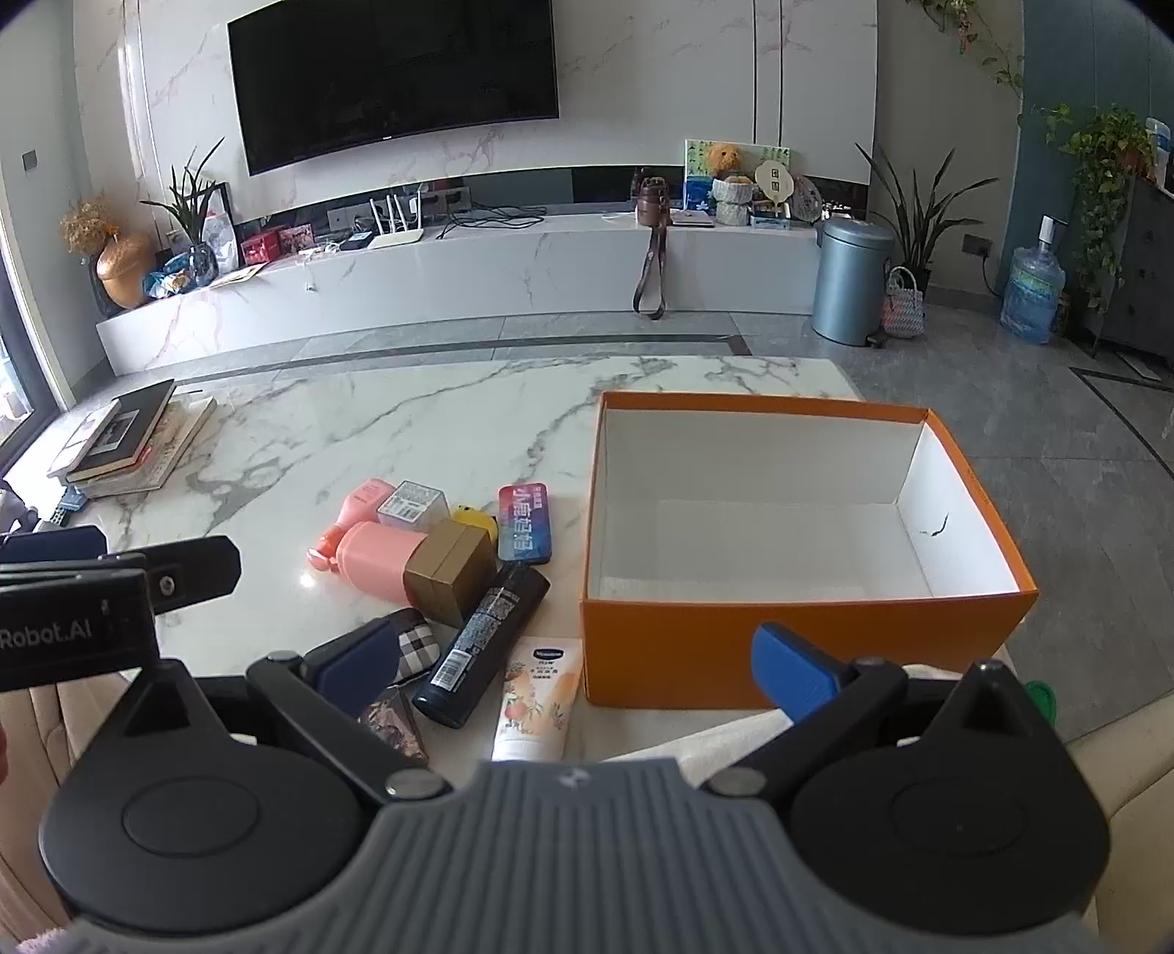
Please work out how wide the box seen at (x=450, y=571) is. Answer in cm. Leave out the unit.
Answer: 6.2
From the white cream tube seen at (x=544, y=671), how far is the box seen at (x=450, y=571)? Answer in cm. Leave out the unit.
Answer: 9.5
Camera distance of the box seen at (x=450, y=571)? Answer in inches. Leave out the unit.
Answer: 14.9
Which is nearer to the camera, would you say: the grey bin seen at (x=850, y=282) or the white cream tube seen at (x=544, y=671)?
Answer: white cream tube
